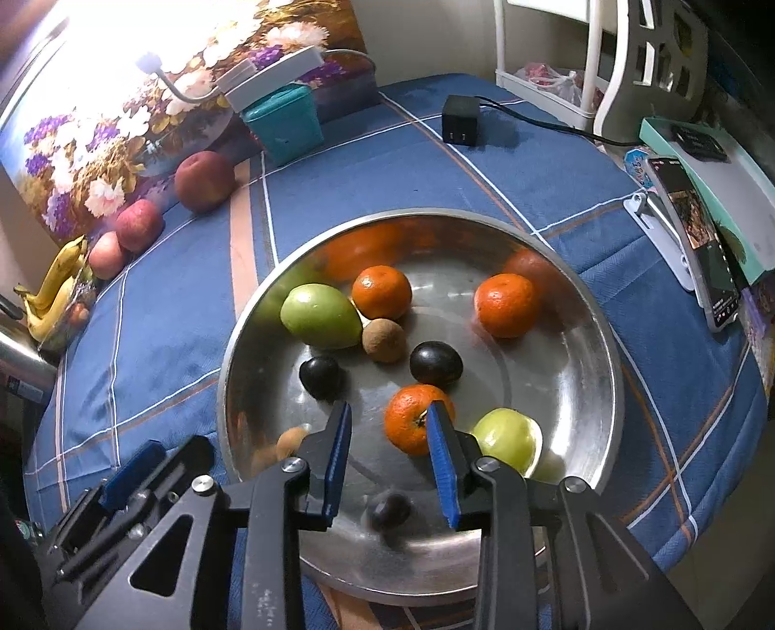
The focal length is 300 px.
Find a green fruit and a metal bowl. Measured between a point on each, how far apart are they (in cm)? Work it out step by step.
Green fruit: at (316, 313), depth ≈ 16.6 cm
Metal bowl: at (561, 375), depth ≈ 15.4 cm
Difference across the image ≈ 14.9 cm
Depth difference = 16.6 - 15.4 = 1.2 cm
Straight-line distance = sqrt(difference across the image^2 + depth difference^2) = sqrt(14.9^2 + 1.2^2) = 14.9 cm
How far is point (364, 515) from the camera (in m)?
0.146
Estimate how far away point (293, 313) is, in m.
0.170
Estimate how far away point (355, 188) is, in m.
0.254
